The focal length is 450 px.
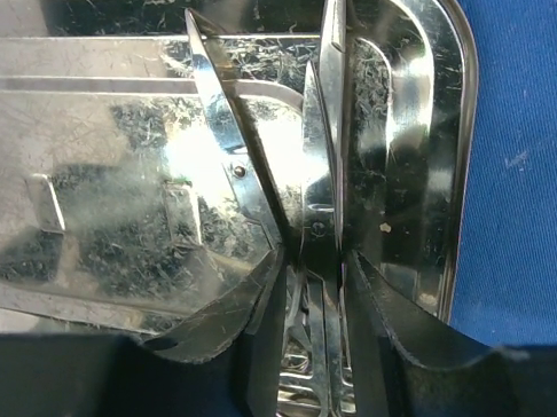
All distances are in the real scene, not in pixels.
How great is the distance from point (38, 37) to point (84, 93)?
22mm

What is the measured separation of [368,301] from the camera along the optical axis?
0.096 m

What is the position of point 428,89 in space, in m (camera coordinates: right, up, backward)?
(0.041, 0.032, -0.119)

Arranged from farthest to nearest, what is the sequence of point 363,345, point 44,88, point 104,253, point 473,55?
1. point 104,253
2. point 44,88
3. point 473,55
4. point 363,345

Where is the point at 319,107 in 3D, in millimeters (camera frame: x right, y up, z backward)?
(12, 29, -126)

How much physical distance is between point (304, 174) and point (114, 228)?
3.31 inches

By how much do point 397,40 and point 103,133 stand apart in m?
0.103

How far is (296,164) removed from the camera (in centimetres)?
14.0

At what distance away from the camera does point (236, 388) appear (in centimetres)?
6.4

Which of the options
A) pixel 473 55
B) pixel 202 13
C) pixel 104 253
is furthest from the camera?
pixel 104 253

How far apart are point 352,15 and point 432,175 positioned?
5.0 cm

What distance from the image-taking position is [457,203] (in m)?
0.127

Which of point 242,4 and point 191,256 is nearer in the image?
point 242,4

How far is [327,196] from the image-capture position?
0.136 meters

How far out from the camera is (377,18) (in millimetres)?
116

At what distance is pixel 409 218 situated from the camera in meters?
0.137

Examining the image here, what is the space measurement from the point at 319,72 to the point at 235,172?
0.139ft

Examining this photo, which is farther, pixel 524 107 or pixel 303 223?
pixel 303 223

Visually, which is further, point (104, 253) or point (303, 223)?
point (104, 253)

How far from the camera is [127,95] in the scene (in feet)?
0.497

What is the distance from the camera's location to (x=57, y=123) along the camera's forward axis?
0.166 metres

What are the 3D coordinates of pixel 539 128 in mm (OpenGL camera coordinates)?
(71, 22, -116)

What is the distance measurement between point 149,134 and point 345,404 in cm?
12.3
